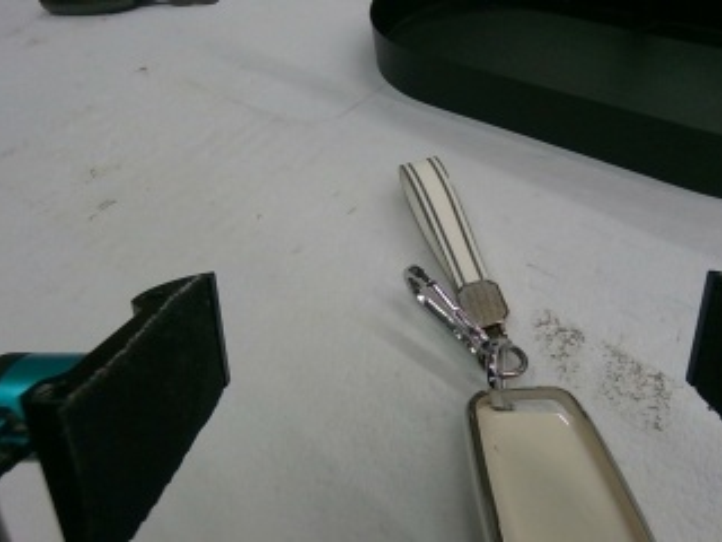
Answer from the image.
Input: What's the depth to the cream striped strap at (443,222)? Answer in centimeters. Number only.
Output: 20.2
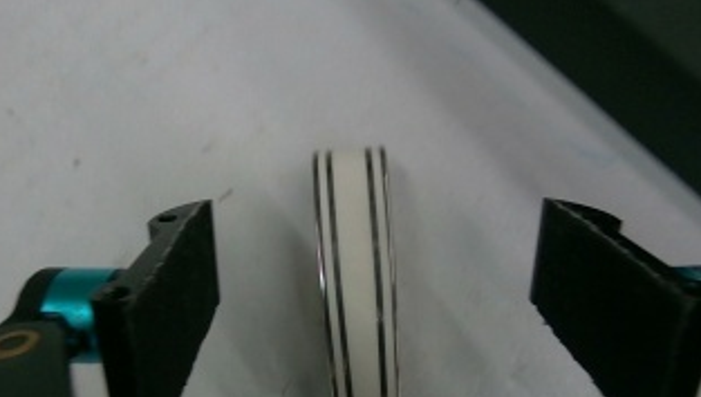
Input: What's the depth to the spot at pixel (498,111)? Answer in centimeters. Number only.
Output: 13.6
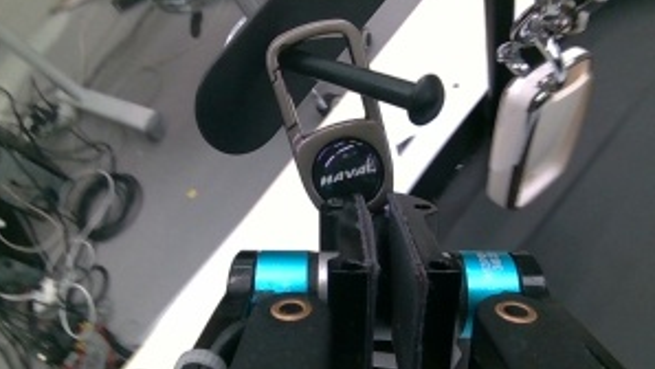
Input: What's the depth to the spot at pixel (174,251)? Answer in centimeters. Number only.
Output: 116.9
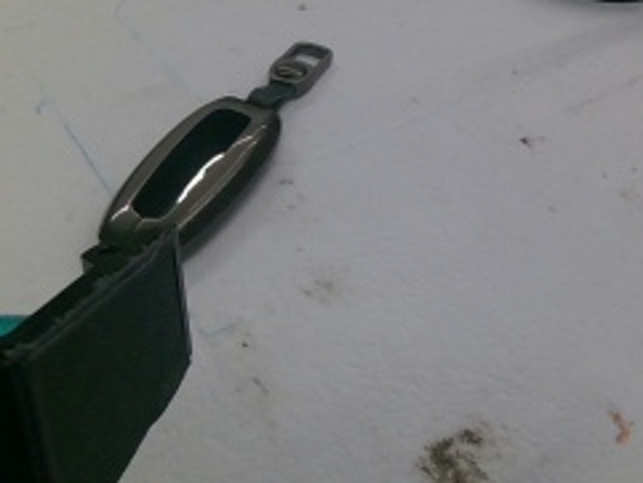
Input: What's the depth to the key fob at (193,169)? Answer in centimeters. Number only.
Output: 22.1
